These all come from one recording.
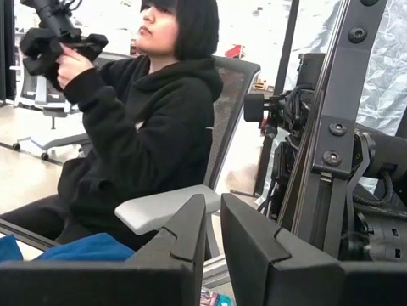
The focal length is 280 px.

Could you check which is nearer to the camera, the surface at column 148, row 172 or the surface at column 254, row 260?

The surface at column 254, row 260

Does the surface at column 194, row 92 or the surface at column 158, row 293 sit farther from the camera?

The surface at column 194, row 92

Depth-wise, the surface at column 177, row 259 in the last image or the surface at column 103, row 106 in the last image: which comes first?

The surface at column 177, row 259 in the last image

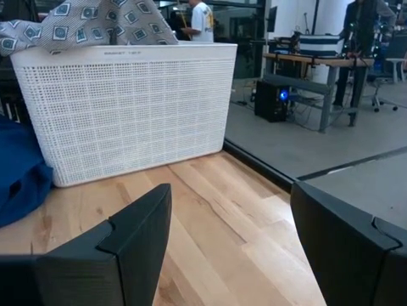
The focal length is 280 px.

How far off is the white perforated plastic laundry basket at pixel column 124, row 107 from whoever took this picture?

44.8 cm

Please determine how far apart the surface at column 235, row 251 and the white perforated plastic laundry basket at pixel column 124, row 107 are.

27.8 cm

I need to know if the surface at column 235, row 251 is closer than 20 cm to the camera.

Nope

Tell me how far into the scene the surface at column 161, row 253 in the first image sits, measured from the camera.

6.0 cm

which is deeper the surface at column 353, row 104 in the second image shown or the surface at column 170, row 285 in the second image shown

The surface at column 353, row 104 in the second image shown

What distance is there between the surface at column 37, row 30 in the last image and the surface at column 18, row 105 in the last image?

34.2 cm

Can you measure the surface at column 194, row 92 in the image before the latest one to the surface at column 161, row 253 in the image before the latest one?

50.3 cm

